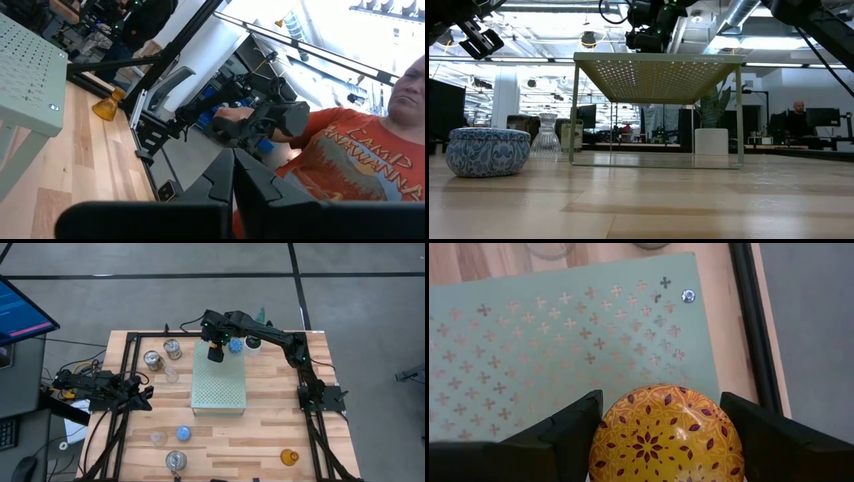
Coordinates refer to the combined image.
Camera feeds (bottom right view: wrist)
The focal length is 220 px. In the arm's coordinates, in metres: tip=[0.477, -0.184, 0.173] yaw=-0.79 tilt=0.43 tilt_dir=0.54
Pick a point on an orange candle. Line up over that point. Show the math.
Orange candle: at (665, 435)
Going straight down, the gripper lands at: (662, 400)
Error right in the image ≈ -0.006 m
Error up in the image ≈ -0.010 m
Image right, in the arm's axes = (cos(yaw), sin(yaw)) = (cos(-0.79), sin(-0.79)) = (0.704, -0.710)
Image up, in the arm's axes = (-sin(yaw), cos(yaw)) = (0.710, 0.704)
Move = error right × image right + error up × image up = -0.006 × (0.704, -0.710) + (-0.010) × (0.710, 0.704) = (-0.011, -0.003) m
Goal = tip + move = (0.477, -0.184) + (-0.011, -0.003) = (0.466, -0.187) m
Distance to move = √((-0.011)² + (-0.003)²) = 0.011 m
Lined up to begin with (within 0.02 m)? 0.011 < 0.02, so yes
